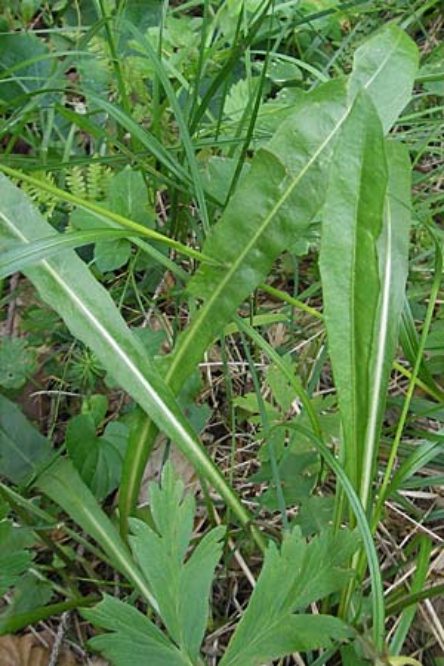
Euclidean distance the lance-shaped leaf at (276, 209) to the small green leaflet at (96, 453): 0.128m
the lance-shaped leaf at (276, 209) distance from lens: 0.536m
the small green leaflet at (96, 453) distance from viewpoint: 0.551m
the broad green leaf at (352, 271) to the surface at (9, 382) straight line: 0.176m
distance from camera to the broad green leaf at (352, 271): 0.504m
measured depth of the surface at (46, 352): 0.613m
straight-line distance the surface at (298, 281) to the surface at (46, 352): 0.125m
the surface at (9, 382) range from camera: 0.589m
